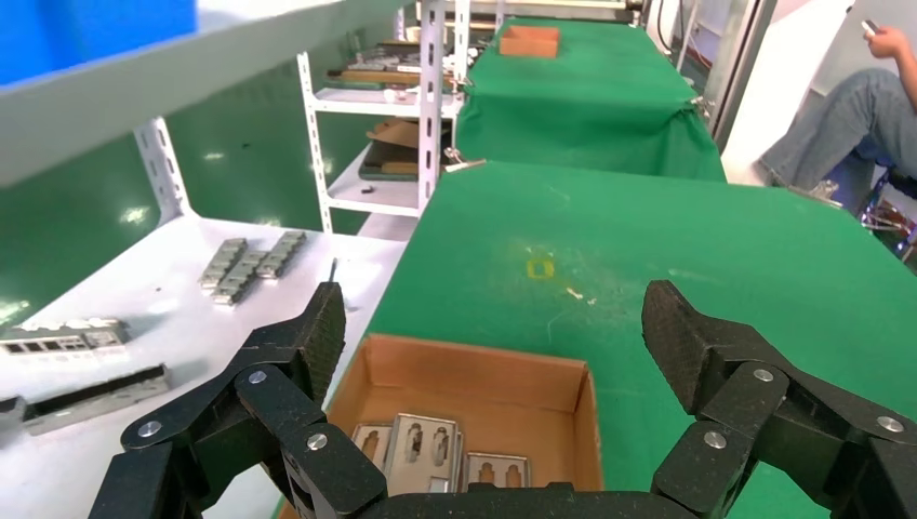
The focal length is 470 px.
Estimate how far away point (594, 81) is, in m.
1.243
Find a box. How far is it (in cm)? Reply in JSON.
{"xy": [523, 40], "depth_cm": 145.8}
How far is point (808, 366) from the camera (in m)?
0.437
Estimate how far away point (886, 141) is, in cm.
149.9
